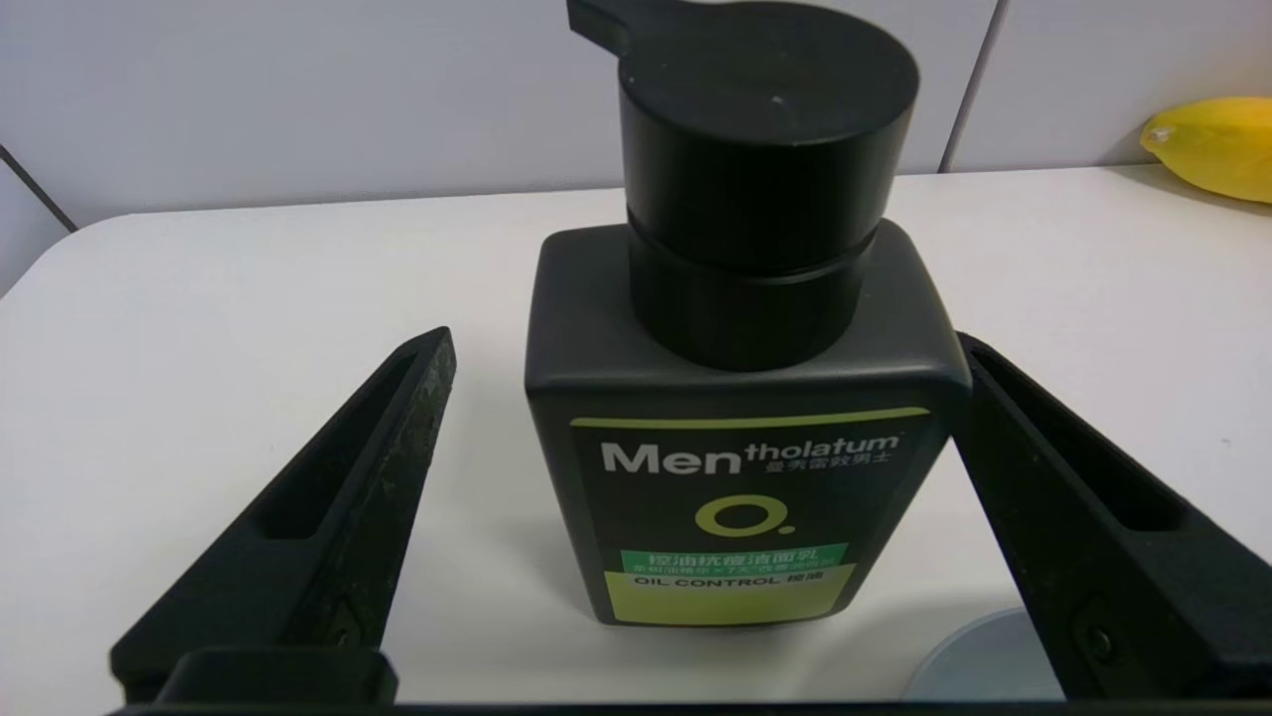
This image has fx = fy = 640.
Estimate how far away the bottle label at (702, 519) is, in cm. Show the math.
Physical span ≈ 5.1 cm
Endpoints: (593, 523), (881, 514)
Span in the image = √((881 − 593)² + (523 − 514)²) = 288 px
Depth = focal length × physical span / span in the image = 640 × 5.1 / 288 = 11.3 cm
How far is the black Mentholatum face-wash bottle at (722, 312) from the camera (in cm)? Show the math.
Physical span ≈ 5.9 cm
Endpoints: (532, 312), (944, 312)
Span in the image = 944 − 532 = 412 px
Depth = focal length × physical span / span in the image = 640 × 5.9 / 412 = 9.2 cm
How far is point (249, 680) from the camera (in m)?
0.06
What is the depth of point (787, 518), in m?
0.11
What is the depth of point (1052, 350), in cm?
21.5
